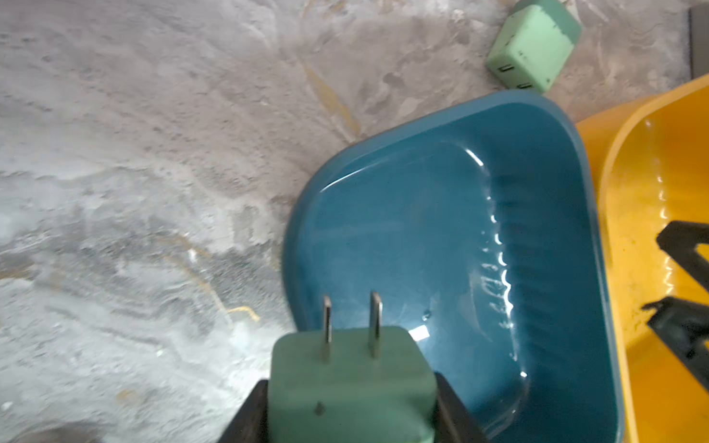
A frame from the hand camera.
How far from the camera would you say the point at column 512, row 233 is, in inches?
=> 8.9 inches
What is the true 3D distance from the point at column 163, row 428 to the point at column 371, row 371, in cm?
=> 17.4 centimeters
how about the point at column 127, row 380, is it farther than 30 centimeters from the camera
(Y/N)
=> N
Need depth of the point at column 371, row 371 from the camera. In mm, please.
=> 81 millimeters
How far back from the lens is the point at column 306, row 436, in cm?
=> 7.4 centimeters
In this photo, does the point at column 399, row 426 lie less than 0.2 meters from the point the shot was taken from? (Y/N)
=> Y
